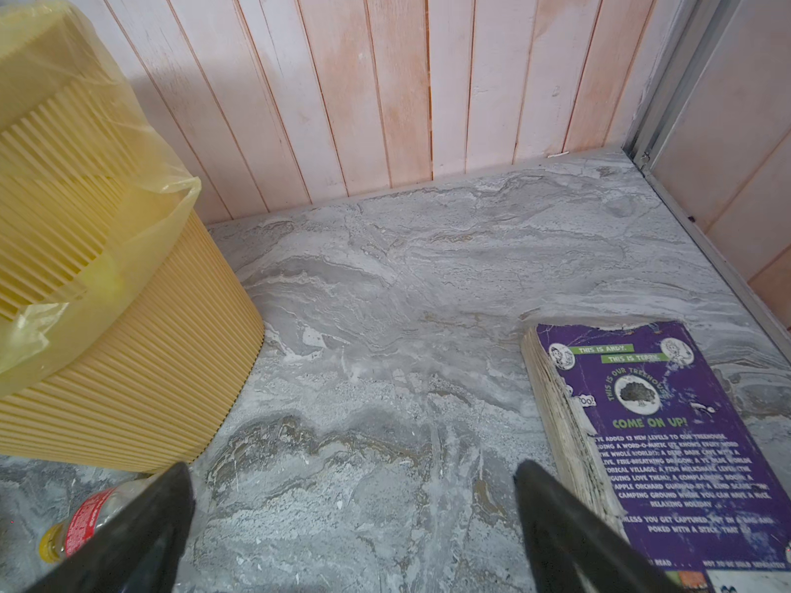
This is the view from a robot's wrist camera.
The forward distance from the fingertips along the tool axis to the yellow lattice bin @ (83, 326) is 10.0 centimeters.
The horizontal offset in the image from the tool tip to the yellow lattice bin @ (83, 326) is 14.9 centimeters to the left.
